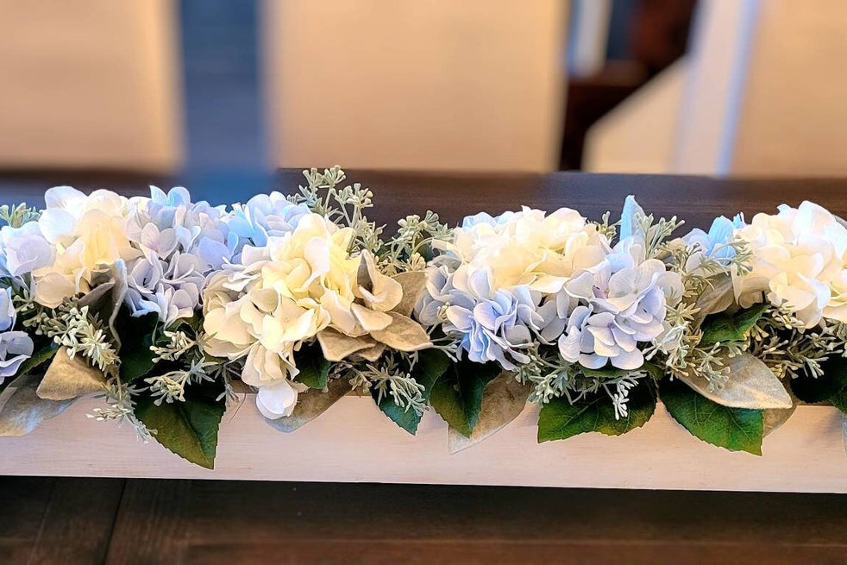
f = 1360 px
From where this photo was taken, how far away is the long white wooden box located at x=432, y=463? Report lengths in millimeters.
1156 mm or so.
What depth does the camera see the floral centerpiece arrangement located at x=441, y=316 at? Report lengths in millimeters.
Close to 1097 mm.
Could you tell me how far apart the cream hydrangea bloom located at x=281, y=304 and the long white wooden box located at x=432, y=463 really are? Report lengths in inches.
About 8.1 in.
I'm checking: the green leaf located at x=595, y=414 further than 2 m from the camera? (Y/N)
N.
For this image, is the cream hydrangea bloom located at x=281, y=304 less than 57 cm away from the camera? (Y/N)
N.
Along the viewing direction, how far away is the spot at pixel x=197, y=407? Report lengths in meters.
Its depth is about 1.098 m.
